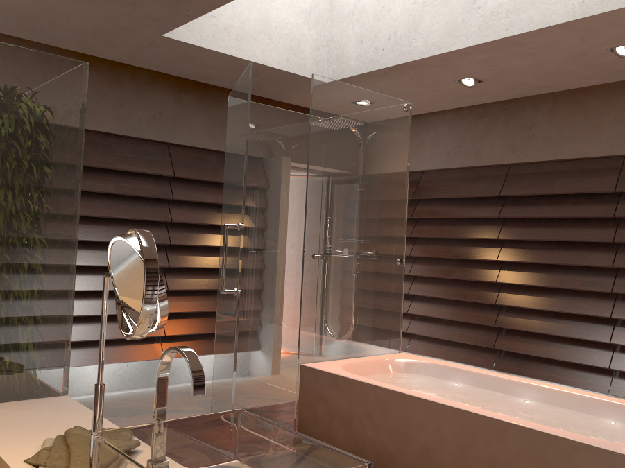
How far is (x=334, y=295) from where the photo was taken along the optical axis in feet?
12.3

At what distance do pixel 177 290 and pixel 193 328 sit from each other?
355mm

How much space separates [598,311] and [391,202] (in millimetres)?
1934

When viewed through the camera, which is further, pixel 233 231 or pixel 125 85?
pixel 125 85

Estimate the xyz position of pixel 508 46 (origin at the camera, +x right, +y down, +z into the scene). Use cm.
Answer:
(123, -118, 385)

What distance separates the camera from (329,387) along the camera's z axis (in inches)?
133

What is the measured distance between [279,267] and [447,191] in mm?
2067

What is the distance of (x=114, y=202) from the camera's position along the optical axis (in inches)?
192

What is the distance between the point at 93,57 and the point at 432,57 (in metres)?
2.58

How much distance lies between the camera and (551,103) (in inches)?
202

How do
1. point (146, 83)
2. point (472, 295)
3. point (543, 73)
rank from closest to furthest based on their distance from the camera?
1. point (543, 73)
2. point (146, 83)
3. point (472, 295)

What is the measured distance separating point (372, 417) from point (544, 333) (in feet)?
8.08

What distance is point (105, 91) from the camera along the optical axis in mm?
4806

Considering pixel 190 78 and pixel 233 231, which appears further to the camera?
pixel 190 78

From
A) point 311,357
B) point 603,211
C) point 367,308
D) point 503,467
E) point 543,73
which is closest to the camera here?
point 503,467

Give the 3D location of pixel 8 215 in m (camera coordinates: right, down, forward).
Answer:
(-1.02, -0.06, 2.06)

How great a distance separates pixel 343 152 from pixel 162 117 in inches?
80.0

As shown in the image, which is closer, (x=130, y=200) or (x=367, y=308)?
(x=367, y=308)

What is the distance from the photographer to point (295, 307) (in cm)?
470

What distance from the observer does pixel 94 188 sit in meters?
4.70

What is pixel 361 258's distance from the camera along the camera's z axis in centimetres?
390

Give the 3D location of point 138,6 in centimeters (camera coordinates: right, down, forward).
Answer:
(-99, -130, 349)

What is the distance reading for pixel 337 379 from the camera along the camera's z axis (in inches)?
131
